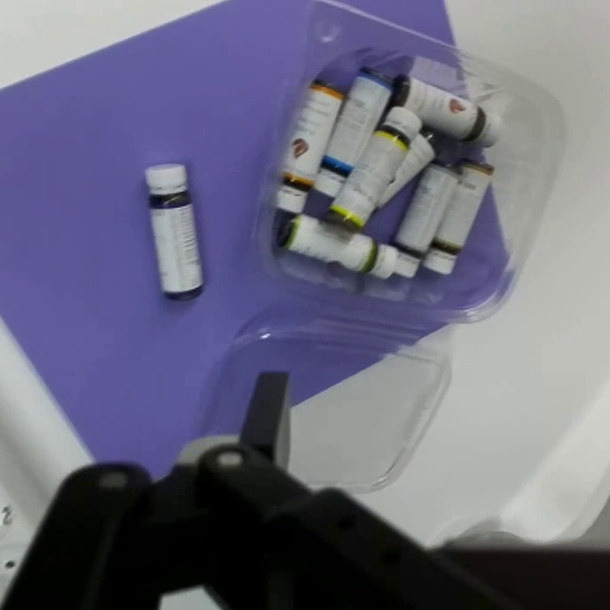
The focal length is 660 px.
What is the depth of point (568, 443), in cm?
59.6
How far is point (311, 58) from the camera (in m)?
0.40
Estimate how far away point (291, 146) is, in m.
0.39
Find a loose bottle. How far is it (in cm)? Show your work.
Location: (178, 238)
Endpoints: (164, 165), (184, 296)
Apparent size = √((184 − 164)² + (296 − 165)²) = 133 px
True size ≈ 7.7 cm
Depth = focal length × true size / apparent size = 660 × 7.7 / 133 = 38.2 cm
